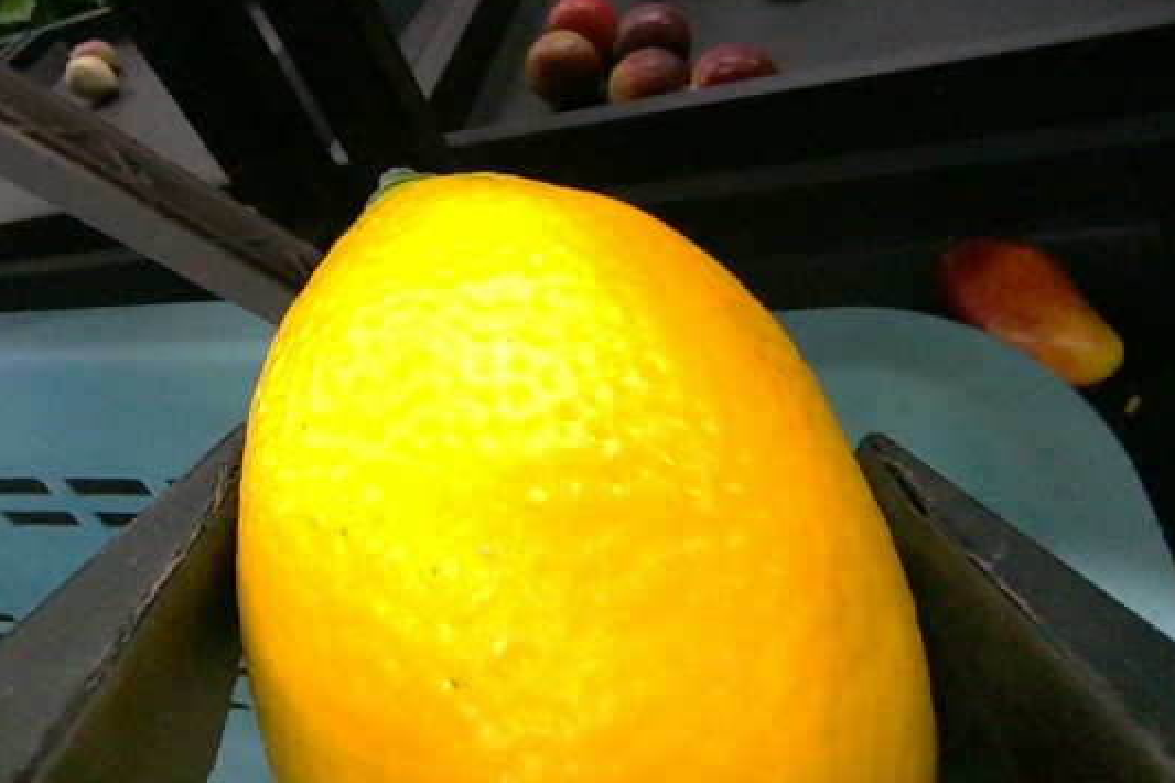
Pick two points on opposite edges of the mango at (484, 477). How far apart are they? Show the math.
True size ≈ 5.5 cm
Endpoints: (243, 477), (863, 477)
Apparent size = 863 − 243 = 620 px
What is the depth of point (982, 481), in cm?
14.3
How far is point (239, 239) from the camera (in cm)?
16.4
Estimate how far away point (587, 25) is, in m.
0.949
